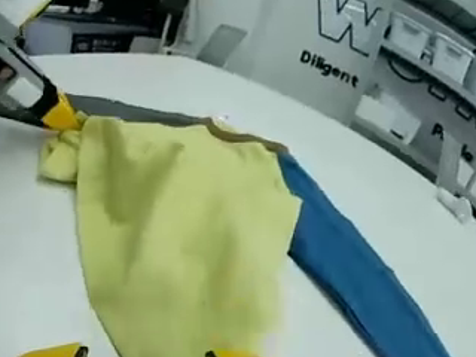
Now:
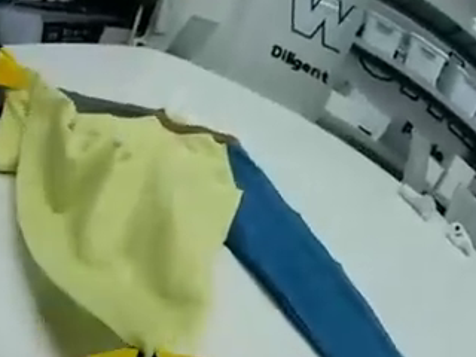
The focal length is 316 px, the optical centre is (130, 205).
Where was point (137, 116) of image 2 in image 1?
[186, 125]
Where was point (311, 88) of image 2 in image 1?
[342, 93]
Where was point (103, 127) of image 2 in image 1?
[155, 136]
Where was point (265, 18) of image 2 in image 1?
[292, 23]
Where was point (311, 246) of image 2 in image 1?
[364, 252]
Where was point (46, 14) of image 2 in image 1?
[75, 25]
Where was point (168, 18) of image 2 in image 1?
[196, 27]
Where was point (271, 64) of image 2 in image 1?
[301, 70]
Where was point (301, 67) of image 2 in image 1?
[330, 72]
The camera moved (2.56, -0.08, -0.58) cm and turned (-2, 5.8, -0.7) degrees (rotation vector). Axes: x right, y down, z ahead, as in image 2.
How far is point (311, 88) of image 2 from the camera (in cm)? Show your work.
Same point in image 1: (342, 93)
Lens distortion: too large to triangulate
Depth ≈ 214.2 cm
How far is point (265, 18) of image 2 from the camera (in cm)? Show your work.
Same point in image 1: (292, 23)
Lens distortion: too large to triangulate
Depth ≈ 212.8 cm
